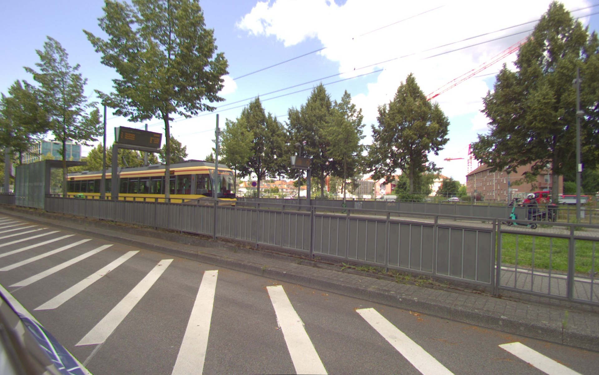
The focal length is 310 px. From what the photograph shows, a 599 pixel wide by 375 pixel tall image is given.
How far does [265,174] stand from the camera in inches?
1585

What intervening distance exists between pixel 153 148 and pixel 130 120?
1.97 meters

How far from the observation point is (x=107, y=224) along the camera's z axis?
11.0m

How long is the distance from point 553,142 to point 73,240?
1117 inches

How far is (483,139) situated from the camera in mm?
24436

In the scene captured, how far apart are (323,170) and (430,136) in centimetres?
1222

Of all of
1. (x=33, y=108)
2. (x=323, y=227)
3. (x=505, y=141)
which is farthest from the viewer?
(x=505, y=141)

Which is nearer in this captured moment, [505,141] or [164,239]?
[164,239]

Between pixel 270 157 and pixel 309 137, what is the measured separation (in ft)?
23.2

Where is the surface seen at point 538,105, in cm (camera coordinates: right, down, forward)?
(1479, -476, 1889)

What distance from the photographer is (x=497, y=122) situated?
75.1 ft

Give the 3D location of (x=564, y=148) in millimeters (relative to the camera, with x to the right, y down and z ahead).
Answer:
(19312, -2640, 22311)

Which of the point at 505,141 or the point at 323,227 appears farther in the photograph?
the point at 505,141

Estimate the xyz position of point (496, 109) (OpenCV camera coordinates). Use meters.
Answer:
(15.05, -5.60, 23.24)

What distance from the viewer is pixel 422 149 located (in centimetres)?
2950

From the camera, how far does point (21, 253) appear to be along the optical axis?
25.3ft

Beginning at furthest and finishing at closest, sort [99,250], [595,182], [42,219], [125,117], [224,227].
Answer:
[595,182], [42,219], [125,117], [99,250], [224,227]

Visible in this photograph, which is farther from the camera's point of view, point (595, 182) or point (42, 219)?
point (595, 182)

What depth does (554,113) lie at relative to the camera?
1876 centimetres

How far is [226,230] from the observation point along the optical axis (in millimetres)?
7121

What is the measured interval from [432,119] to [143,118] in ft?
77.7

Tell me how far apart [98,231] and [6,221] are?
33.1 ft

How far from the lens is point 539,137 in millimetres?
25074
